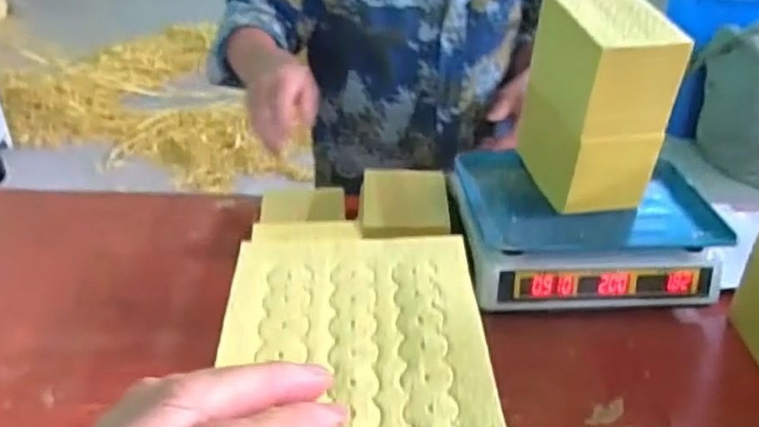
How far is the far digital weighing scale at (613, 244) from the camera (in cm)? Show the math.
Opposite edges: (463, 233), (734, 233)
Actual size: about 37.0 cm
Size in the image = 734 - 463 = 271 px
Focal length: about 670 px
Depth = focal length * actual size / size in the image = 670 * 37.0 / 271 = 91.5 cm
